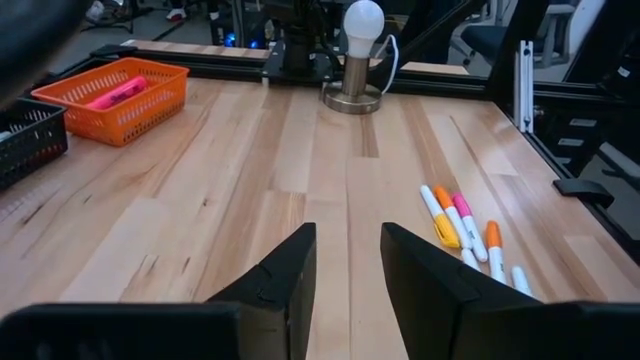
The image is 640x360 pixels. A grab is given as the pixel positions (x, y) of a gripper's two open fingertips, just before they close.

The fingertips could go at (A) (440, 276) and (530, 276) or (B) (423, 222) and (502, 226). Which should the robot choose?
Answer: B

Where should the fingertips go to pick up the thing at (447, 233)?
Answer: [[424, 226], [504, 229]]

